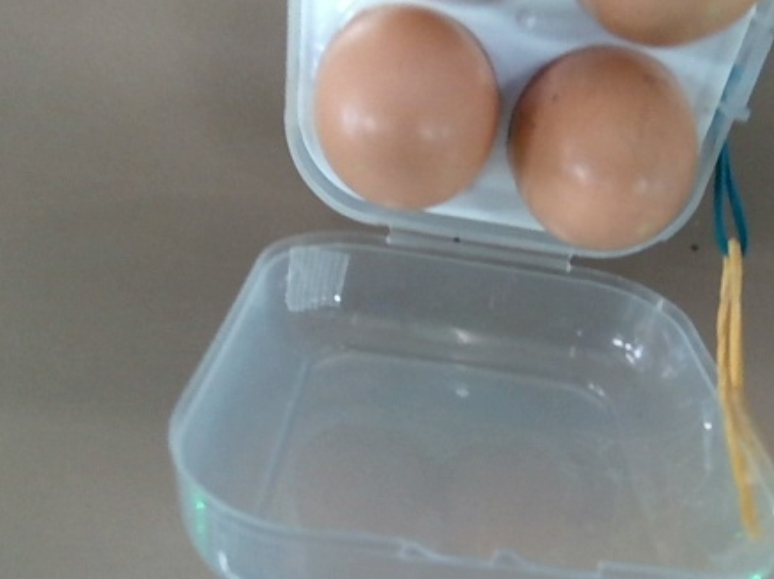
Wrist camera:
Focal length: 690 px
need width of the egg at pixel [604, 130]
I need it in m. 0.042 m.
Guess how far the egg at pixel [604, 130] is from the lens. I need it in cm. 14.6 cm.
